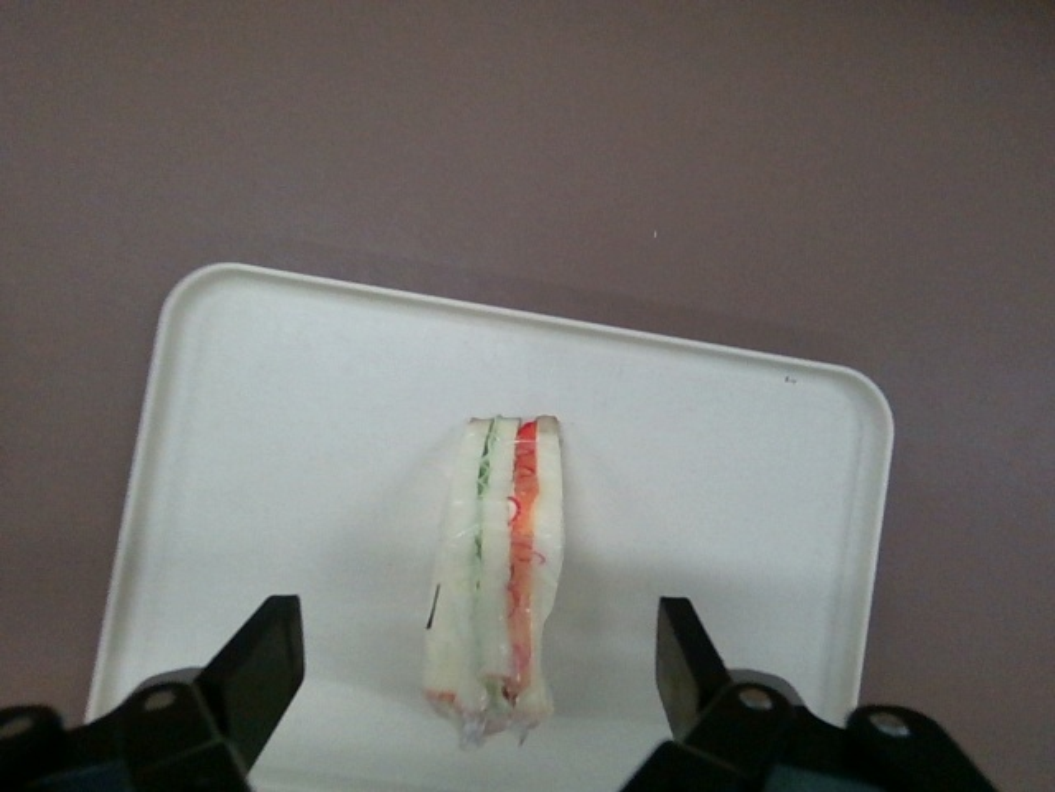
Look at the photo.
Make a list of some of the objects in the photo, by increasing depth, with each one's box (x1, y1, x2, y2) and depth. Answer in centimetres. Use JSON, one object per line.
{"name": "wrapped sandwich", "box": [424, 416, 564, 746], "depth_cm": 28.4}
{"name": "white tray", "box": [89, 264, 893, 792], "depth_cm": 32.3}

